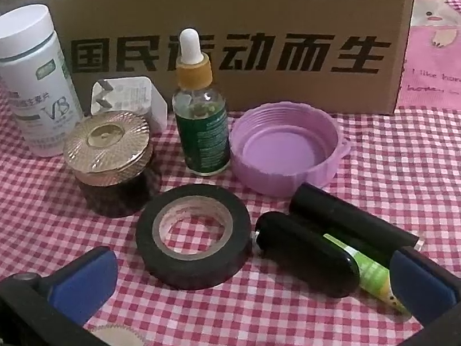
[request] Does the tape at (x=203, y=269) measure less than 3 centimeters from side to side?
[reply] nope
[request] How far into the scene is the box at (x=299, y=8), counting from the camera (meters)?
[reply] 0.265
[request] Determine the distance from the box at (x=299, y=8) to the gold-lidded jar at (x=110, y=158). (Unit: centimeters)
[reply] 14.9
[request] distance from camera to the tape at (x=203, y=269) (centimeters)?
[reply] 21.6
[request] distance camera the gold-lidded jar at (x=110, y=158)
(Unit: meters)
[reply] 0.240
